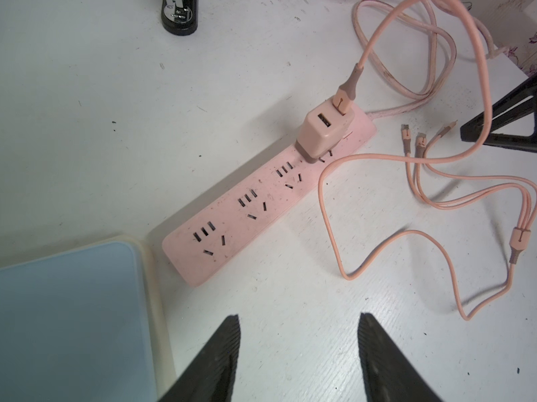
- Is the electronic scale @ (63, 313) farther from the right or left edge of the photo?
- right
- If this photo were rotated 90 degrees counterclockwise, would the electronic scale @ (63, 313) end up nearer the bottom or top?
- bottom
